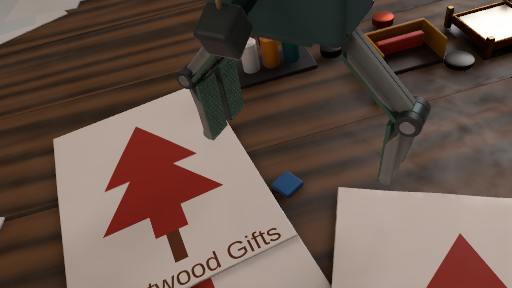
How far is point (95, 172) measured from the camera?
0.500 metres

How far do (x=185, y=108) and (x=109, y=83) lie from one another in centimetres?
16.3

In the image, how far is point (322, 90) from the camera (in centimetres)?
55.2

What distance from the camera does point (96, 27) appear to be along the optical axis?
79.1 centimetres

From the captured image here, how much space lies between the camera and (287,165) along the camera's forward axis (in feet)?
1.536

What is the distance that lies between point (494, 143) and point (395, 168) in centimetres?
16.8

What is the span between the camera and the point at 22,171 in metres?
0.532

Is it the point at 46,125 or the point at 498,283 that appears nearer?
the point at 498,283

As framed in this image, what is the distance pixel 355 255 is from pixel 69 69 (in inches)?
22.29

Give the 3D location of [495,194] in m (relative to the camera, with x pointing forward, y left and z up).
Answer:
(0.400, -0.232, -0.049)

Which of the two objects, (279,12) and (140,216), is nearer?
(279,12)

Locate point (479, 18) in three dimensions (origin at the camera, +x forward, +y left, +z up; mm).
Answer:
(584, -317, 178)

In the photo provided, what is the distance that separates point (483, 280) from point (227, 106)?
0.920ft

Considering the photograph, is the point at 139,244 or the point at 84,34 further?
the point at 84,34

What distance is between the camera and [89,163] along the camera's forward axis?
51.4 centimetres

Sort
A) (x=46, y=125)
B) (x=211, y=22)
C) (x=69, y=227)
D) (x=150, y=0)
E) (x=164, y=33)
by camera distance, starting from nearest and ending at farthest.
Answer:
(x=211, y=22)
(x=69, y=227)
(x=46, y=125)
(x=164, y=33)
(x=150, y=0)

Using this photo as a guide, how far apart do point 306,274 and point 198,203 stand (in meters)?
0.140

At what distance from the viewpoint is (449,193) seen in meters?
0.409

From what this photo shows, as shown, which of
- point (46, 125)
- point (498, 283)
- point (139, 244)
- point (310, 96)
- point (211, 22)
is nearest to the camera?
point (211, 22)

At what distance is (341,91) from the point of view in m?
0.544

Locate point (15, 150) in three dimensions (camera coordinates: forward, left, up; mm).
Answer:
(565, 329, -9)

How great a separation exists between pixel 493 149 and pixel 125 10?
0.697 meters

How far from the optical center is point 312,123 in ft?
1.674
